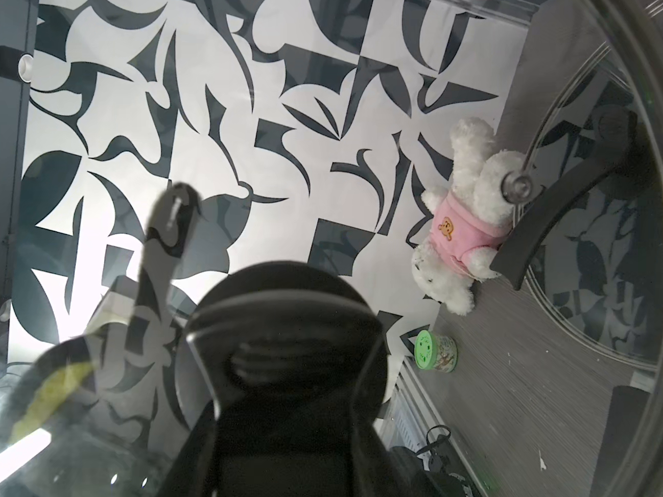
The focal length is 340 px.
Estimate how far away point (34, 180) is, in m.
0.722
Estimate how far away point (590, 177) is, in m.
0.275
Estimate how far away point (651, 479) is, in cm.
11.2
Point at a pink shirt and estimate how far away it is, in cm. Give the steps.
Pixel: (459, 232)
Opposite edges: (446, 262), (474, 217)
Span in pixels = sqrt((474 - 446)**2 + (262 - 217)**2) = 53 px
Physical span ~ 8.7 cm
Depth = focal length * physical span / span in pixels = 340 * 8.7 / 53 = 55.8 cm
